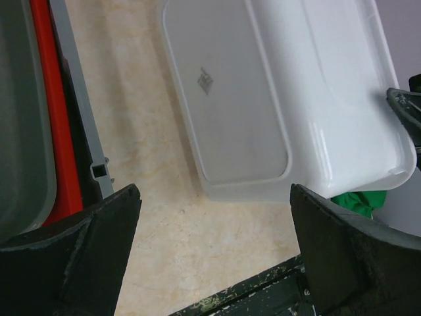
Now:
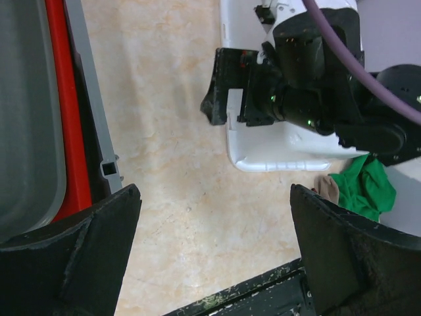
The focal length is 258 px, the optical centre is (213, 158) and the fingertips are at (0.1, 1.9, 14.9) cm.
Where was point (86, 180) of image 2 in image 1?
[76, 183]
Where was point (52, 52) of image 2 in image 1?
[39, 59]
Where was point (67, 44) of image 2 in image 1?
[54, 51]
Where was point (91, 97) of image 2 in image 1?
[79, 100]
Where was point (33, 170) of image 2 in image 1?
[22, 176]
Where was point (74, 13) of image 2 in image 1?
[60, 21]
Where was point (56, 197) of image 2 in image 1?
[46, 202]
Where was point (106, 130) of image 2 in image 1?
[96, 134]
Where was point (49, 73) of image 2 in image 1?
[37, 79]
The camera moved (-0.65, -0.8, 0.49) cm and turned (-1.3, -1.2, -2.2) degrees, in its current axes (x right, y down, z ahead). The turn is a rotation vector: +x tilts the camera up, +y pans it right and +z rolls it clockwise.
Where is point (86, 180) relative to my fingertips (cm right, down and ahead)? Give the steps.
Match in image 1: (76, 183)
Lens distortion: small
With the camera's turn undone = (76, 183) rotated by (1.3, 1.2, 2.2) degrees = (82, 172)
Disparity in y = 172 - 180 = -8 px, too small to triangulate
Estimated depth ≈ 26.6 cm
Right of the camera ≈ -13.3 cm
Down from the camera ≈ 2.3 cm
From the fingertips = (right, down, depth) - fingertips = (-13.3, 2.3, 26.6) - (0.1, 1.9, 14.9) = (-13.4, 0.4, 11.7) cm
Between the fingers? no
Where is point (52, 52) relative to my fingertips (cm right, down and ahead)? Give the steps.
Match in image 1: (39, 59)
Lens distortion: small
With the camera's turn undone = (39, 59) rotated by (1.3, 1.2, 2.2) degrees = (49, 47)
Disparity in y = 47 - 52 = -5 px, too small to triangulate
Estimated depth ≈ 28.2 cm
Right of the camera ≈ -17.9 cm
Down from the camera ≈ -11.7 cm
From the fingertips = (right, down, depth) - fingertips = (-17.9, -11.7, 28.2) - (0.1, 1.9, 14.9) = (-18.0, -13.6, 13.3) cm
Between the fingers? no
